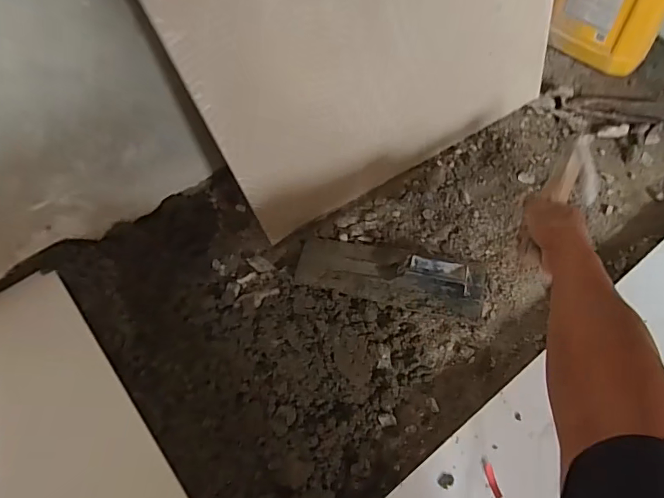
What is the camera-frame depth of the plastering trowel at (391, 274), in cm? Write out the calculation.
Edge pixels: (298, 259), (486, 292)
True span across the view ≈ 29.8 cm
Apparent span = √((486 − 298)² + (292 − 259)²) = 191 px
Focal length ≈ 450 px
Distance from the camera = focal length × true span ÷ apparent span = 450 × 29.8 ÷ 191 = 70.2 cm
